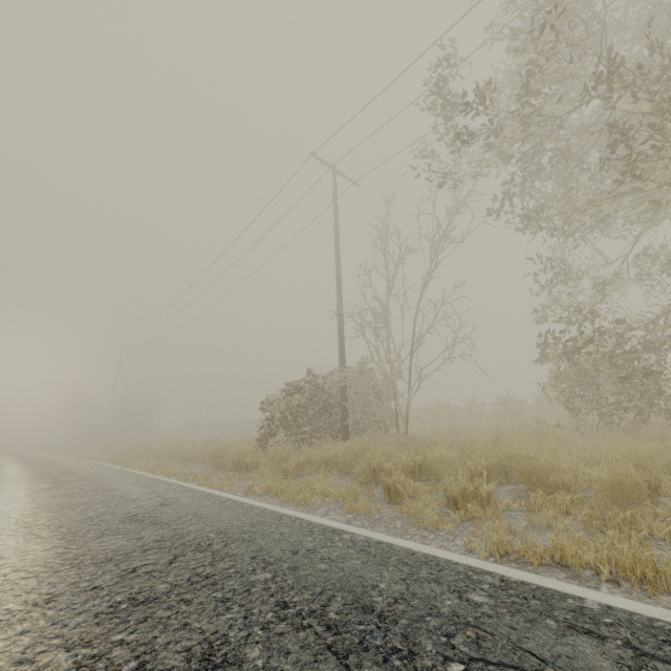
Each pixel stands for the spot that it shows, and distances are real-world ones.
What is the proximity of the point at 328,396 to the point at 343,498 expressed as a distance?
28.6 feet

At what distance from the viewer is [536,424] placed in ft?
35.1

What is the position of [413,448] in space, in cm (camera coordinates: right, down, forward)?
(188, 271, 807)

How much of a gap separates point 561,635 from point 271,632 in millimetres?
1371

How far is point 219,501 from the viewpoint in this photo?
4.89 meters

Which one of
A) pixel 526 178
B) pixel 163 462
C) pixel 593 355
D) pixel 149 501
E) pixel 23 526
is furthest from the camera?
pixel 163 462

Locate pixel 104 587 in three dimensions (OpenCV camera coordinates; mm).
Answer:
(-1552, 1692, 2252)

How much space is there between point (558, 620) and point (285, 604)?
56.1 inches

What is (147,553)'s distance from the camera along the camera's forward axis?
287 centimetres

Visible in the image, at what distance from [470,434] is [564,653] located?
905cm

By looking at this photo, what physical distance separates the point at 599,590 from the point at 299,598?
1.78 metres

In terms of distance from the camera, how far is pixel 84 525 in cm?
386

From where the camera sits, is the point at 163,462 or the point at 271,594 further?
the point at 163,462

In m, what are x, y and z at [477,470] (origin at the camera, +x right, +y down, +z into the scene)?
(2.28, 2.16, 5.38)

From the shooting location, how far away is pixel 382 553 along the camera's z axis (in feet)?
8.71

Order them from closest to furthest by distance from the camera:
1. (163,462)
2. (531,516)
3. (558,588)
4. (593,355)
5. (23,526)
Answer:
(558,588)
(531,516)
(23,526)
(593,355)
(163,462)

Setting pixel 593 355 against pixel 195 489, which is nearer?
pixel 195 489

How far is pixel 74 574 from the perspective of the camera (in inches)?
98.5

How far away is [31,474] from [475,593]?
42.6ft

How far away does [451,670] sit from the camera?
1358 mm

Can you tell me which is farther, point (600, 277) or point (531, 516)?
point (600, 277)

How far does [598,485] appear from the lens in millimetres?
3301

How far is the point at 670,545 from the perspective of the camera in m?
2.79
